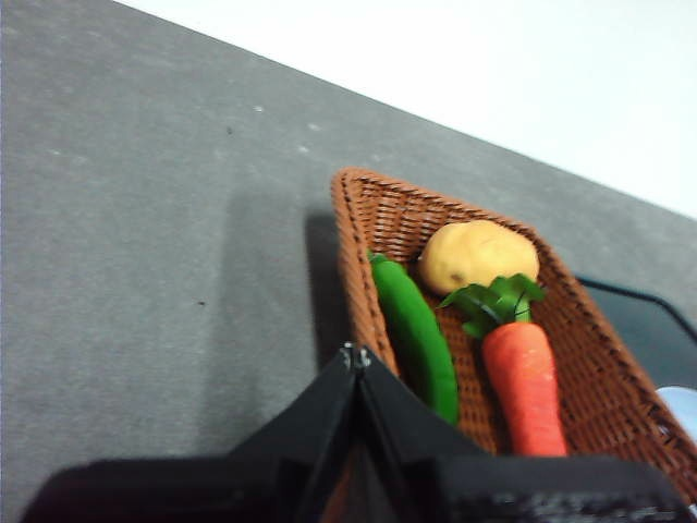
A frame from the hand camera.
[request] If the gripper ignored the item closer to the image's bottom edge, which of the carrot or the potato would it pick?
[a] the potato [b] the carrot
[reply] [a] the potato
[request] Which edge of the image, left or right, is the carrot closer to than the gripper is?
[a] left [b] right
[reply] [b] right
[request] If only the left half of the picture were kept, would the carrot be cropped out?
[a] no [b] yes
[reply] [b] yes
